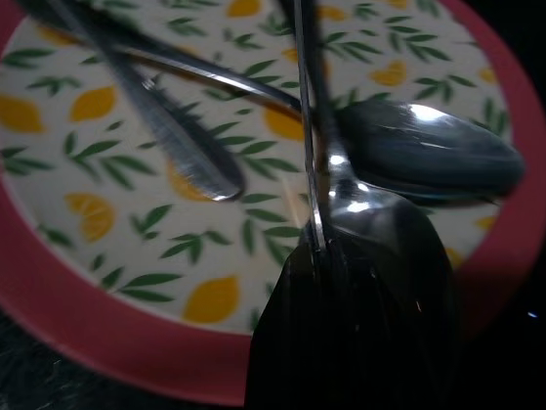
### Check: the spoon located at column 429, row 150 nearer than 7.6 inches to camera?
yes

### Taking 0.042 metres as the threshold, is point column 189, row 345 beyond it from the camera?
yes

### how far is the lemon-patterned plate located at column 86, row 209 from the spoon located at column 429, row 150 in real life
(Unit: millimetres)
approximately 107 millimetres

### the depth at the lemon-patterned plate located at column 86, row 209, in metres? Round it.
approximately 0.12 metres

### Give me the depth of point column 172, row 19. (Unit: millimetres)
approximately 162 millimetres

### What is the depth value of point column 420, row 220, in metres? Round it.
approximately 0.12 metres

